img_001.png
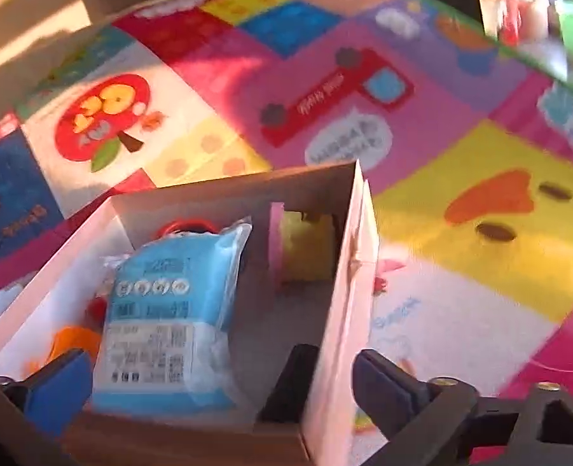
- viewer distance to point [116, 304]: 23.7 cm
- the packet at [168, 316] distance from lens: 23.0 cm
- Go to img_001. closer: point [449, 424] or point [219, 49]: Point [449, 424]
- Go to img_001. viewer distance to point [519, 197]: 34.0 cm
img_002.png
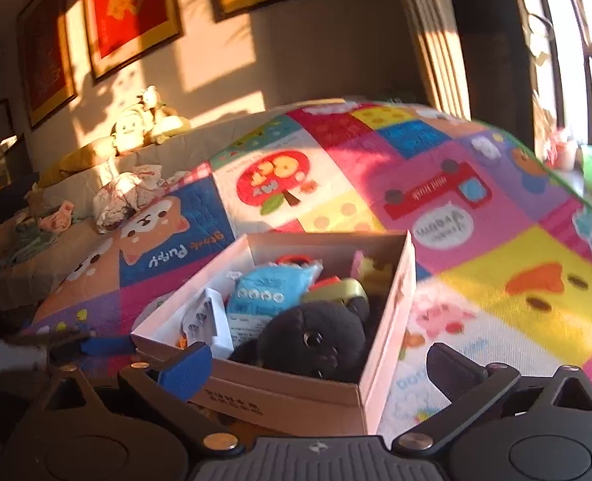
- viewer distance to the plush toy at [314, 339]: 18.2 cm
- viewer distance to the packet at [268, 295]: 27.4 cm
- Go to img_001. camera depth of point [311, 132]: 45.7 cm
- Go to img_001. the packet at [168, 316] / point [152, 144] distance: 29.3 cm
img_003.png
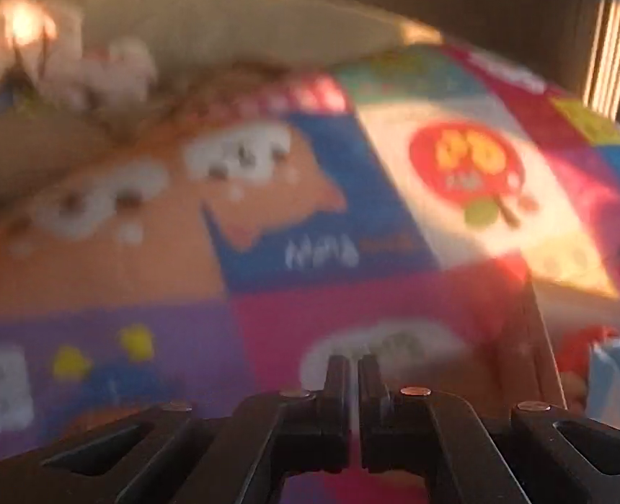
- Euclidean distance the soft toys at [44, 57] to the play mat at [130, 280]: 80.7 cm
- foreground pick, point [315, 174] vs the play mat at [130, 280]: The play mat at [130, 280]
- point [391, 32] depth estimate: 113.1 cm
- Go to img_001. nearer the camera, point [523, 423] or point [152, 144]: Point [523, 423]
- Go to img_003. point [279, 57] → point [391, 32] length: 25.9 cm
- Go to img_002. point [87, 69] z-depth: 153.6 cm
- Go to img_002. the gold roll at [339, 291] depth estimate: 24.5 cm
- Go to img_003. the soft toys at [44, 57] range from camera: 91.6 cm
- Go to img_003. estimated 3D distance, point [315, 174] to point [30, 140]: 59.1 cm
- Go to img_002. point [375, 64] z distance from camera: 118.4 cm
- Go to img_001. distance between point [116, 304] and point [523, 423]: 21.1 cm
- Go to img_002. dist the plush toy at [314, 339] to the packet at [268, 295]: 9.8 cm
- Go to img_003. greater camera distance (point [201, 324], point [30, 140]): Point [30, 140]
